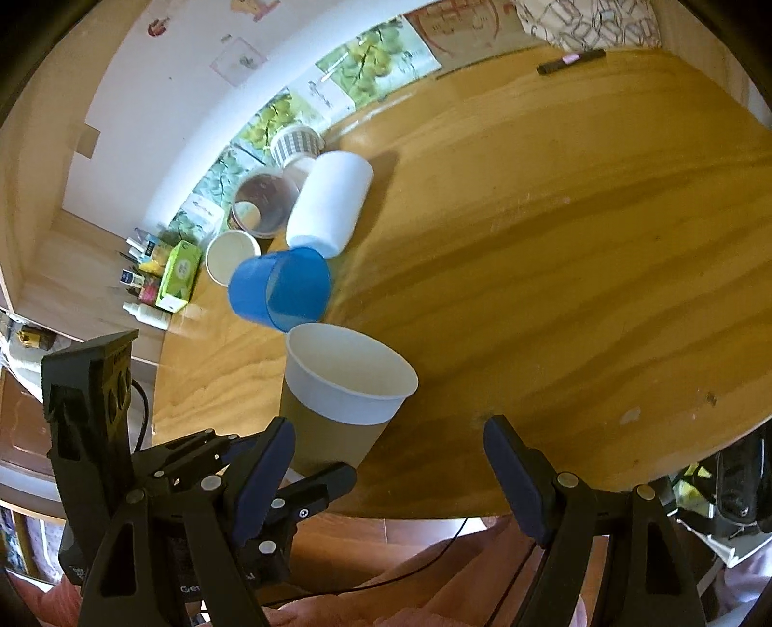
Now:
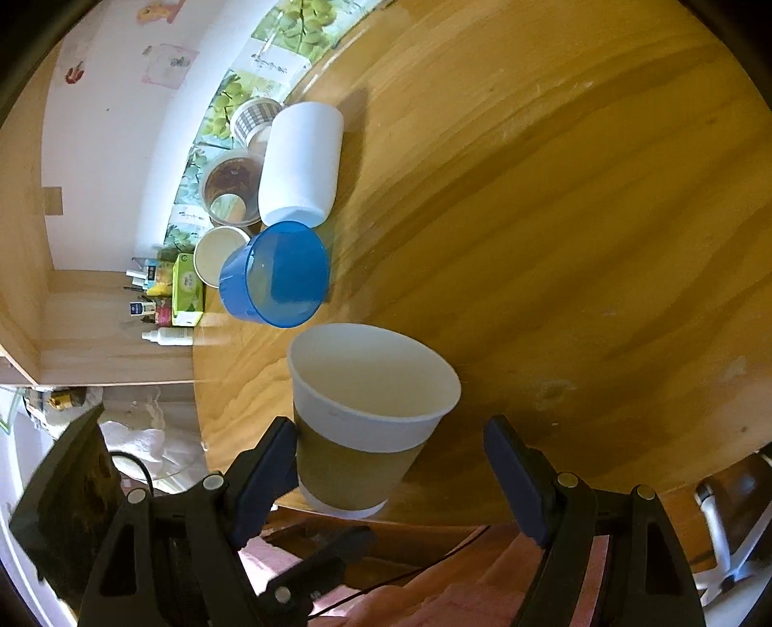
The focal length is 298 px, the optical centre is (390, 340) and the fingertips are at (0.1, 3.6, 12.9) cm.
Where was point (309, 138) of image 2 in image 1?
[342, 185]
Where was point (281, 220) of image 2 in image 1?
[302, 245]
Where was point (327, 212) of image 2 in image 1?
[341, 249]
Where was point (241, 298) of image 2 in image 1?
[252, 300]
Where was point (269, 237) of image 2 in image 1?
[288, 256]
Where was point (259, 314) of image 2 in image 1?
[269, 317]
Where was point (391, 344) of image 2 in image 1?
[373, 349]
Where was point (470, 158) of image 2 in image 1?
[464, 238]
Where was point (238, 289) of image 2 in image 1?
[255, 289]
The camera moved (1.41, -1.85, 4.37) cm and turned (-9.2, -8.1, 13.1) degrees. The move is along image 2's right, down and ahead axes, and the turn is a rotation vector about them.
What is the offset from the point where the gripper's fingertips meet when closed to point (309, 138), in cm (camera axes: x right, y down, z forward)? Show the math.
In image 1: (342, 185)
Lens distortion: too large to triangulate
Depth ≈ 16.5 cm
Right of the camera ≈ -5.6 cm
Down from the camera ≈ -13.9 cm
Offset = (right, down, depth) − fingertips = (-5.6, -13.9, 16.5) − (0.1, 3.6, 12.9) = (-5.7, -17.5, 3.6) cm
If I closed now, would that point be between the fingertips? no
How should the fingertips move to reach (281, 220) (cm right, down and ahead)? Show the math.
In image 1: (302, 245)
Lens distortion: too large to triangulate
Depth ≈ 18.5 cm
Right of the camera ≈ -7.6 cm
Down from the camera ≈ -8.3 cm
Offset = (right, down, depth) − fingertips = (-7.6, -8.3, 18.5) − (0.1, 3.6, 12.9) = (-7.7, -11.9, 5.6) cm
If I closed now, would that point be between the fingertips? no
